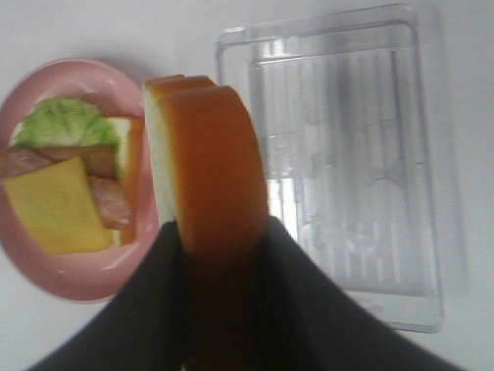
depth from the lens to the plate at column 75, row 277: 43.6 centimetres, roughly.
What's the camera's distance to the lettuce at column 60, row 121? Roughly 42.8 centimetres.
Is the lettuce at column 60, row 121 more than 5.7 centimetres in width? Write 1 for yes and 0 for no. 0
